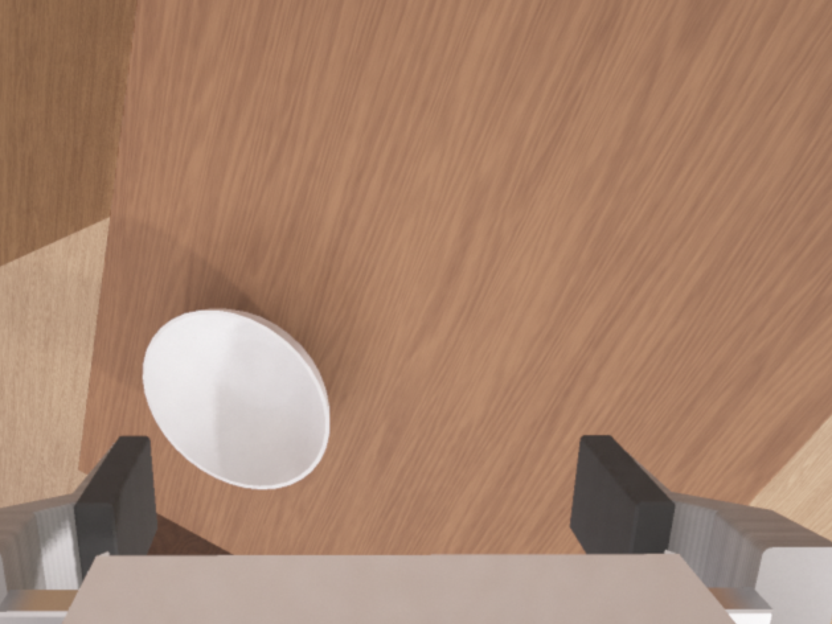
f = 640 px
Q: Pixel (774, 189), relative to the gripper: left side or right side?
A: Right
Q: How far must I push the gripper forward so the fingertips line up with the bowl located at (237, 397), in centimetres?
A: Around 38.6 centimetres
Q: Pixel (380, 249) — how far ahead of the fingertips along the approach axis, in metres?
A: Around 0.323 metres
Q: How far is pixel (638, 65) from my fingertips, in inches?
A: Around 12.7 inches
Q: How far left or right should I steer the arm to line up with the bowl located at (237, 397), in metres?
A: Left: 0.084 metres
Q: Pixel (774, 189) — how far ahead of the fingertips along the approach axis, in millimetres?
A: Around 233 millimetres
